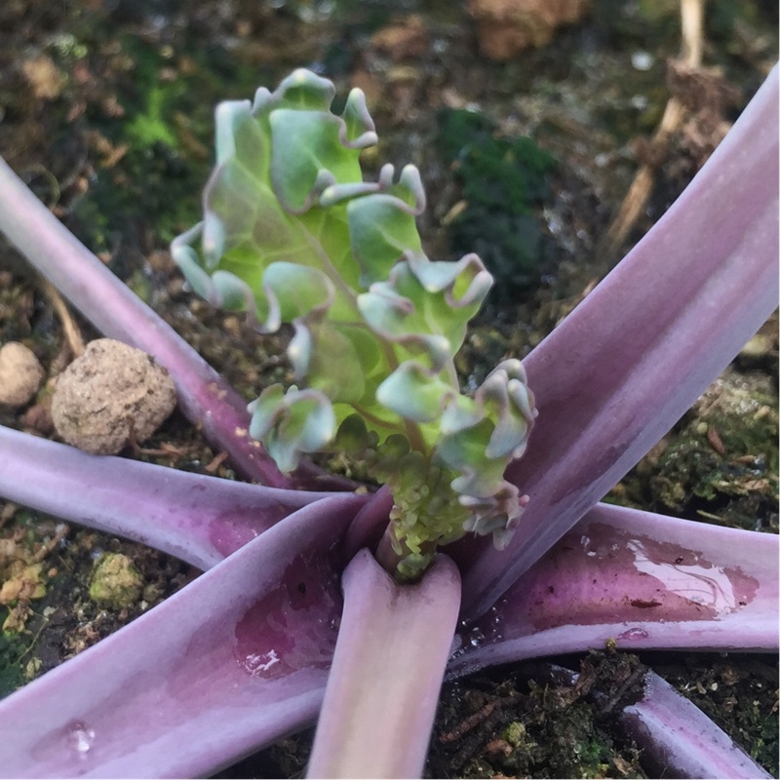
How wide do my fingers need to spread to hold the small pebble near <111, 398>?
0.013 m
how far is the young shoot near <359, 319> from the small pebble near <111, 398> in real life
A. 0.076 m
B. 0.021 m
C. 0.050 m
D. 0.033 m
C.
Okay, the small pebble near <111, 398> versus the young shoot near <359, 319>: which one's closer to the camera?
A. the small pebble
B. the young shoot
B.
